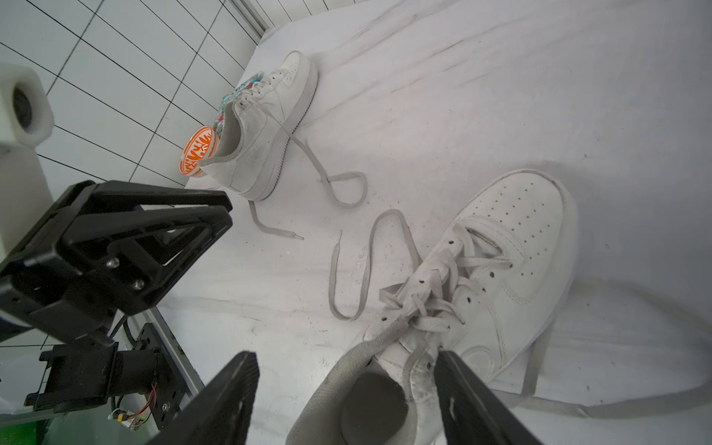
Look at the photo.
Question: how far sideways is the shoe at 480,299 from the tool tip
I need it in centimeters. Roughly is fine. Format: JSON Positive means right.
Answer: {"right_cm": 9}

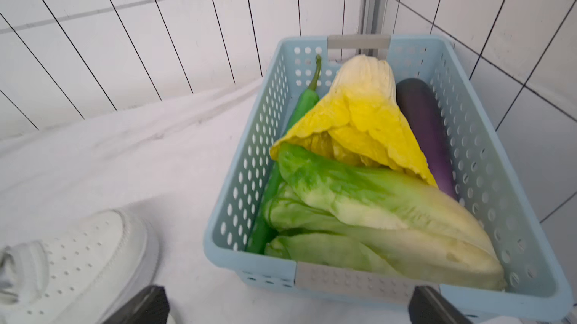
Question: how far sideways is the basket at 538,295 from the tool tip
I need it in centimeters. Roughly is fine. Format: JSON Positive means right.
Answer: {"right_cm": 14}

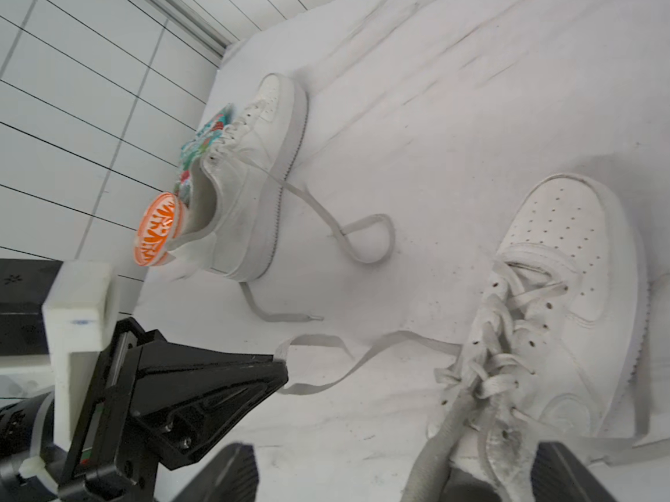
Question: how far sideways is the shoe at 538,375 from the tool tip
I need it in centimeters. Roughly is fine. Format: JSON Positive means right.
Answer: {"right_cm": 8}

